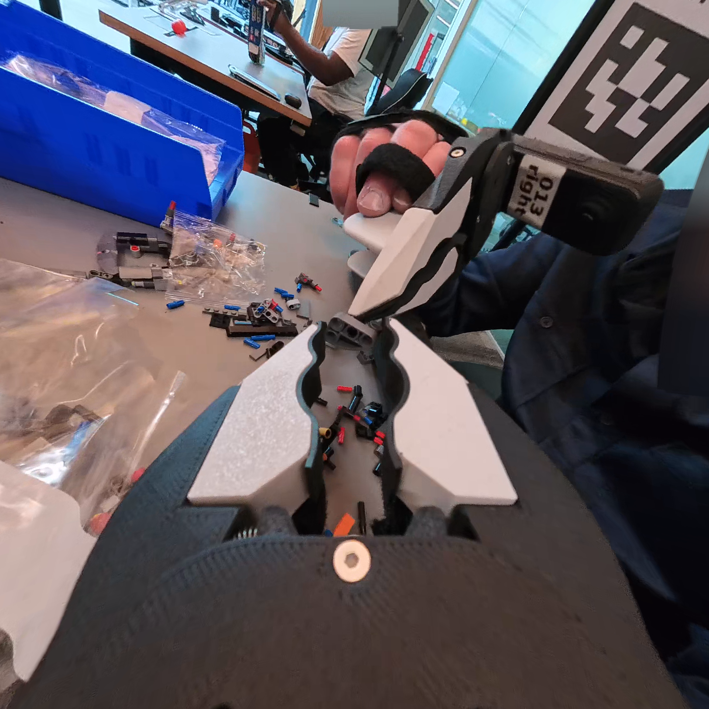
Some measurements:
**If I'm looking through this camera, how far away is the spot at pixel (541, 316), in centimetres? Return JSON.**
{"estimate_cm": 35.4}

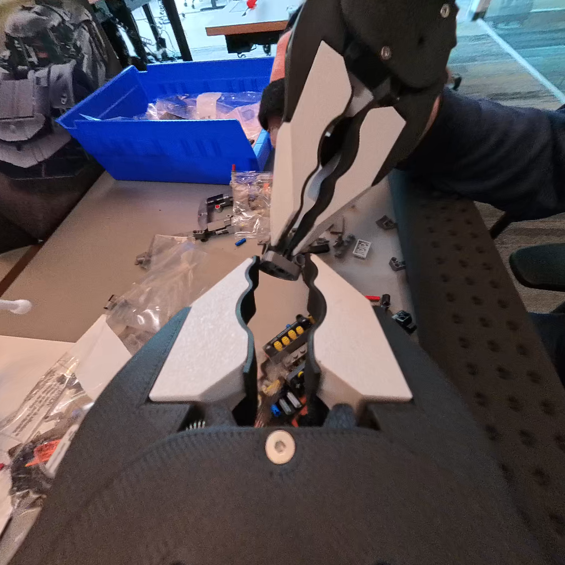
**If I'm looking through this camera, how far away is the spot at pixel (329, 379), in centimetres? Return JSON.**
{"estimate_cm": 6.8}

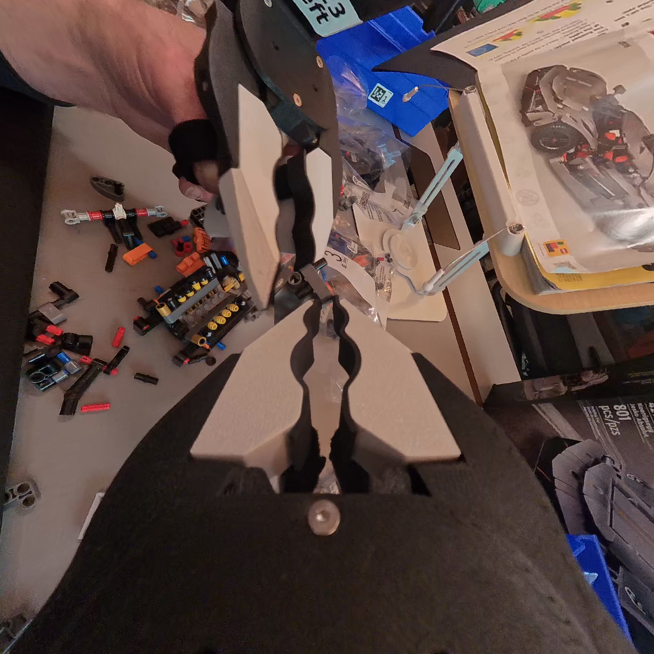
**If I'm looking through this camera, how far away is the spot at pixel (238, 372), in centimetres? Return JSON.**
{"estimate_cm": 8.6}

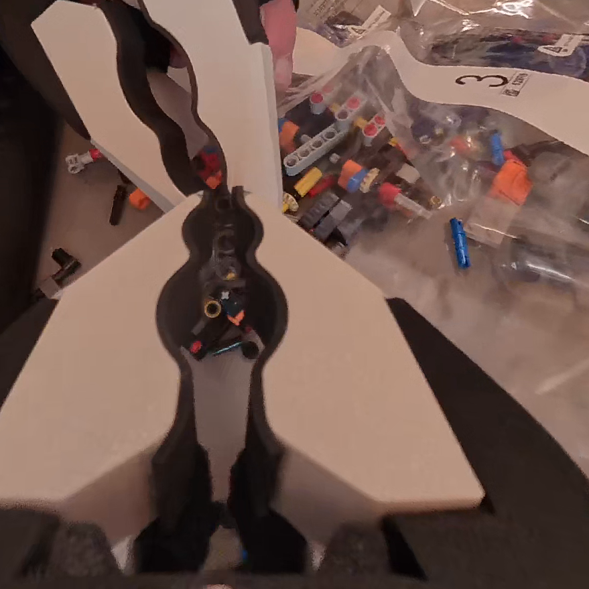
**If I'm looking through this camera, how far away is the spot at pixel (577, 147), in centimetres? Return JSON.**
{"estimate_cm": 21.1}

